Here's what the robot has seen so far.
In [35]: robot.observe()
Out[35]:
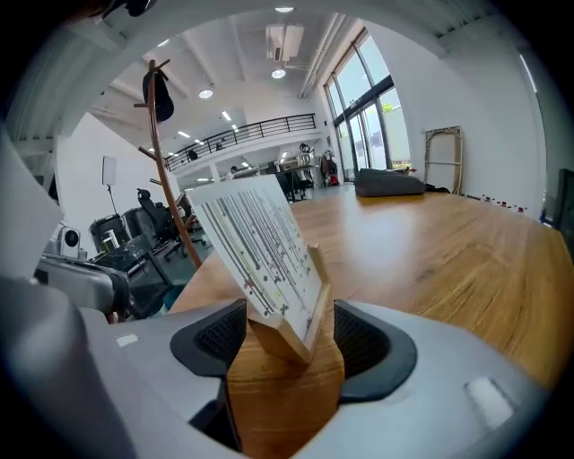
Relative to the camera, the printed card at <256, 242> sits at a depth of 9.1 centimetres.
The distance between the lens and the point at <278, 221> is 12.2 centimetres.
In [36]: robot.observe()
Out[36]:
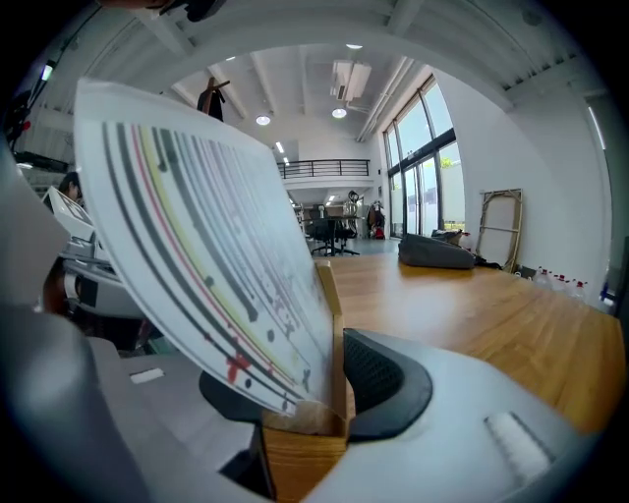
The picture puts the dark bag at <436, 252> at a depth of 47.1 centimetres.
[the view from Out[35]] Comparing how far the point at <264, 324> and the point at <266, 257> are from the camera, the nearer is the point at <264, 324>.
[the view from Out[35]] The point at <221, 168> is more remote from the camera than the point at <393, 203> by 433.7 centimetres.
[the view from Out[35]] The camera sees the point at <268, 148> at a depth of 480.7 centimetres.
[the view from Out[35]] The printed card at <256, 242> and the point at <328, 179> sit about 570.1 centimetres from each other.
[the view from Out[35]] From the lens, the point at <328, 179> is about 509.5 centimetres away.
